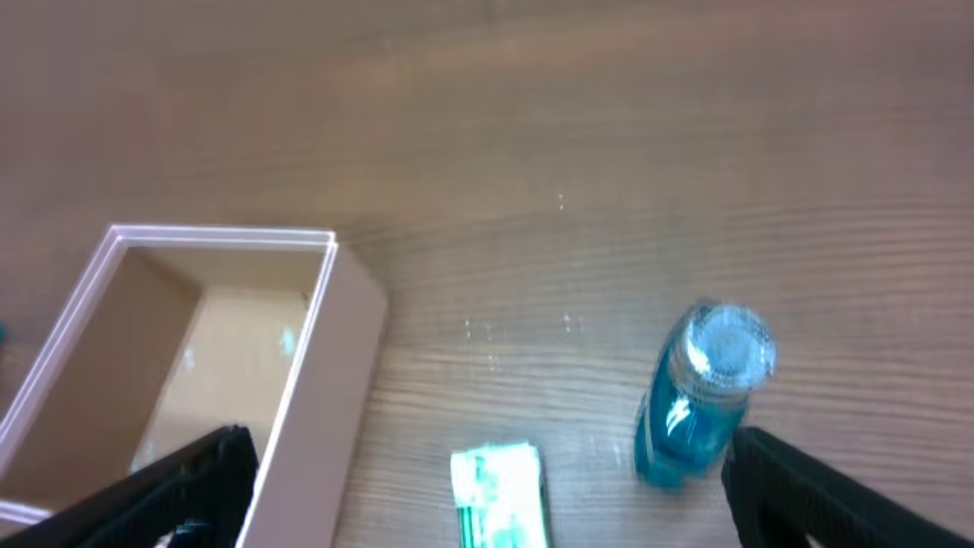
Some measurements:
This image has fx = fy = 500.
Prompt: Tell me where the green packet is, measured from the fingertips: x, y, z in m, camera axes x right, y down, z forward.
Response: (0.008, 0.088, 0.209)

Prompt: How would the fingertips need to move, in m along the camera axes x right, y down, z forward, to reach the blue mouthwash bottle? Give x, y, z.
Response: (0.082, -0.007, 0.075)

